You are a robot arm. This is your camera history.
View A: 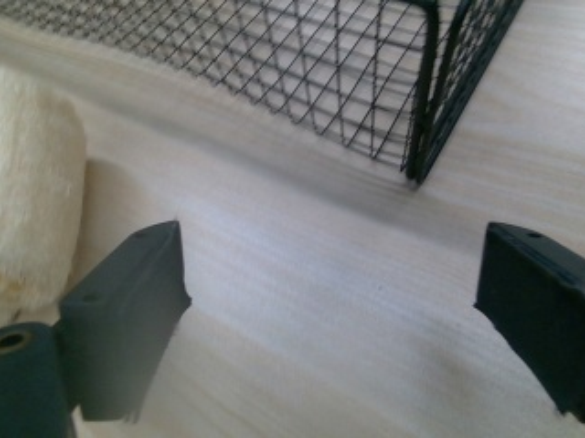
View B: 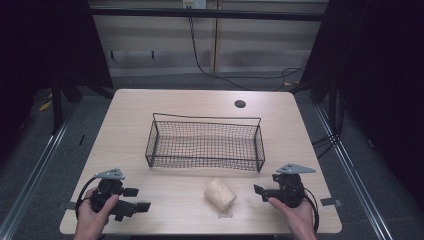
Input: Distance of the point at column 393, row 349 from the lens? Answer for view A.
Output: The point at column 393, row 349 has a depth from the camera of 131mm.
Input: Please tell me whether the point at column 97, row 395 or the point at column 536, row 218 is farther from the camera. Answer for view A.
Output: Seen from the camera, of the point at column 97, row 395 and the point at column 536, row 218 the further one is the point at column 536, row 218.
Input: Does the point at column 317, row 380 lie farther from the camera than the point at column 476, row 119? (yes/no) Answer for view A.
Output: No.
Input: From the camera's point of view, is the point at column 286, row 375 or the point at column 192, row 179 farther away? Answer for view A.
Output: Seen from the camera, of the point at column 192, row 179 and the point at column 286, row 375 the further one is the point at column 192, row 179.
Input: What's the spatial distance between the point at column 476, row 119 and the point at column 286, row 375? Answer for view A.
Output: The point at column 476, row 119 and the point at column 286, row 375 are 129mm apart.
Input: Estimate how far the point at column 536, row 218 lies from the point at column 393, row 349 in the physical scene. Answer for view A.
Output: From the point at column 393, row 349 to the point at column 536, row 218 it is 72mm.
